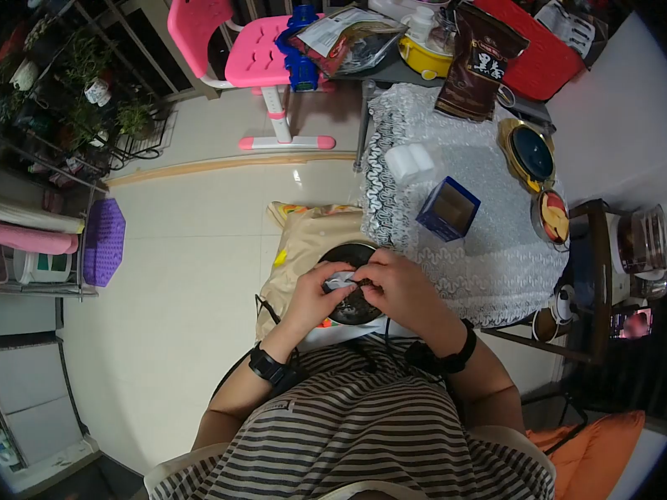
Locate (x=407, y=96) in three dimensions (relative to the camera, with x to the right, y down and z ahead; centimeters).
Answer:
(17.0, -34.5, 48.7)

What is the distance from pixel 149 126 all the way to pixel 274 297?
1065mm

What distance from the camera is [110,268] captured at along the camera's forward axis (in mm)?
986

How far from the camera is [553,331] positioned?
60.3 cm

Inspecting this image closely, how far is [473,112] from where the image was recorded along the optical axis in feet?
1.480

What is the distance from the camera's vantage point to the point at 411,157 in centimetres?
42.9

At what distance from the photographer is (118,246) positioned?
100.5cm

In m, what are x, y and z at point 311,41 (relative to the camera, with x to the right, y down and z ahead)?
(-0.053, -0.552, 0.510)

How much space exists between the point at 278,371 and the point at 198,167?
38.72 inches

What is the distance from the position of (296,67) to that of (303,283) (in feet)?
1.786

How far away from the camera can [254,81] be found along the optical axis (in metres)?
0.583

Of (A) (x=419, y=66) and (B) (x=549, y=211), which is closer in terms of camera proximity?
(B) (x=549, y=211)

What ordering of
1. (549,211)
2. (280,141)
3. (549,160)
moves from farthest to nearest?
(280,141)
(549,160)
(549,211)

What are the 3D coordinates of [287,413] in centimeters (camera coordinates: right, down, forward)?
(-4.7, 17.4, 23.0)

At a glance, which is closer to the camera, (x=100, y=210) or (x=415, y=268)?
(x=415, y=268)

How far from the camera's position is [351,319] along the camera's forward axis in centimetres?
47.0

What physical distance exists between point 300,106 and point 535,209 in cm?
101.3

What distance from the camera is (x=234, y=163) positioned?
0.987 m

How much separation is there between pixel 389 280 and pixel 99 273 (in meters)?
1.522

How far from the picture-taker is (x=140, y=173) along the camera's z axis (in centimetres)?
99.5

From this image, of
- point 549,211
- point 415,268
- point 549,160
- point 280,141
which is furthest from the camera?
point 280,141

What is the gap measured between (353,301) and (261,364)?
210 millimetres

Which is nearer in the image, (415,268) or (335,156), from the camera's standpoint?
(415,268)
